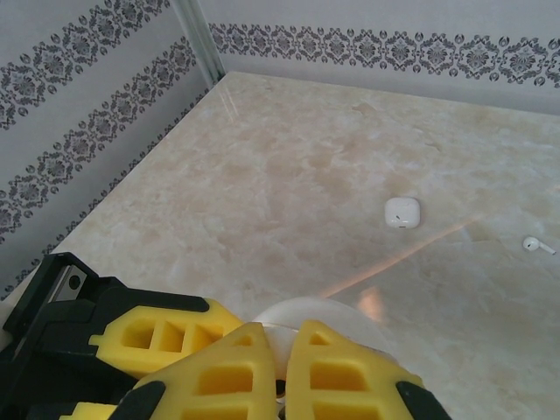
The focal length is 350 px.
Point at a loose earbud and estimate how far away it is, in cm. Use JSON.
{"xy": [536, 244], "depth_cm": 39.8}
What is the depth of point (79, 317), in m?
0.119
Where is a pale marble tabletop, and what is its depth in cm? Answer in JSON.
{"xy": [289, 175], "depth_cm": 56.9}
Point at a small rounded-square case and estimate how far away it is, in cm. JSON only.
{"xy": [402, 213], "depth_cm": 45.0}
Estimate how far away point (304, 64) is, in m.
0.710
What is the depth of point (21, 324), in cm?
12.5
